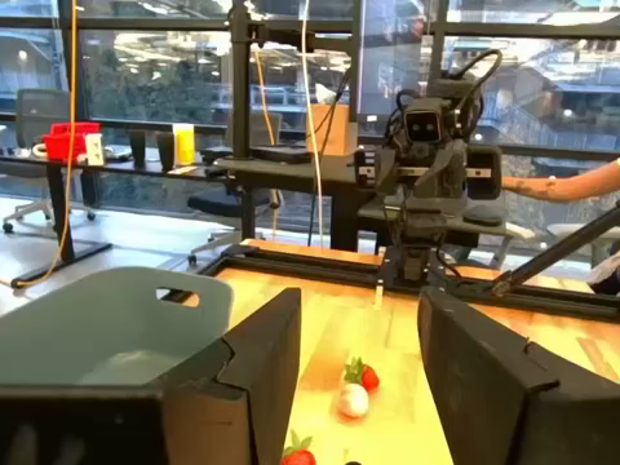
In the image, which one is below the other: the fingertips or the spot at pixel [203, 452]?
The spot at pixel [203, 452].
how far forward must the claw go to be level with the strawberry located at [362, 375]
31.6 cm.
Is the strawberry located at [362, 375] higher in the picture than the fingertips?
No.
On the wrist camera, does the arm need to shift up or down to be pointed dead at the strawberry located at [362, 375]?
Down.
